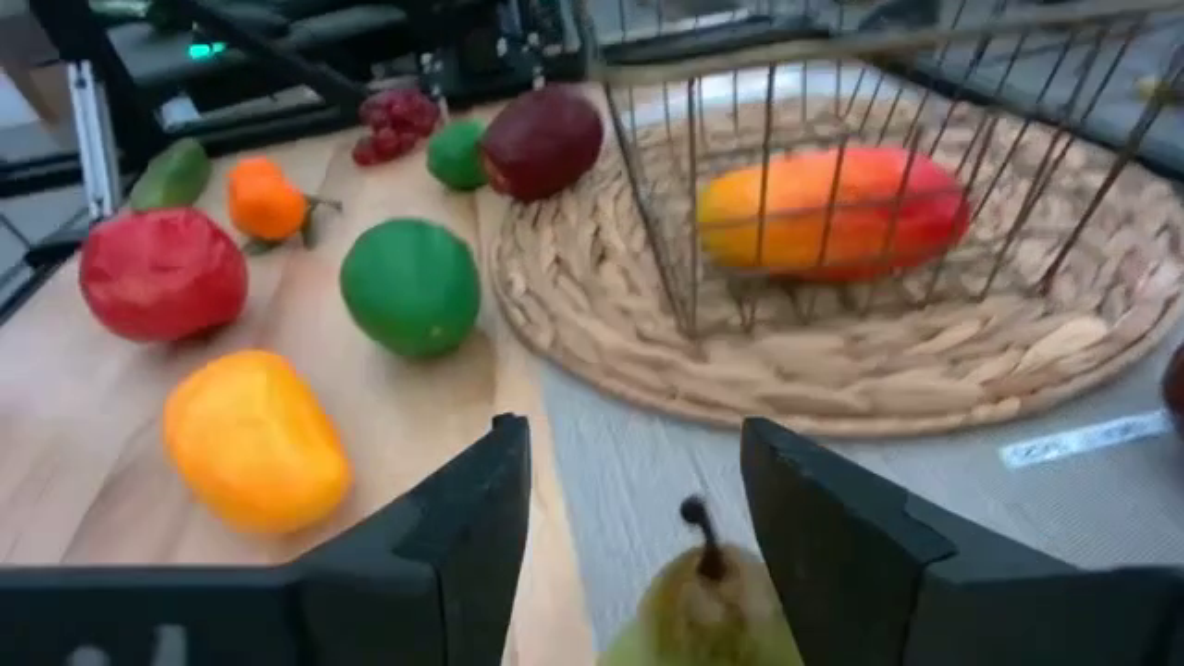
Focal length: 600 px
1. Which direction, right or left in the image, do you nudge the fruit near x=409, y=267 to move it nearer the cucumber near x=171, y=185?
Left.
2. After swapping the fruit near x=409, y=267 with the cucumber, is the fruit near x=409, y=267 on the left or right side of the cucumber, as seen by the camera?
Left.
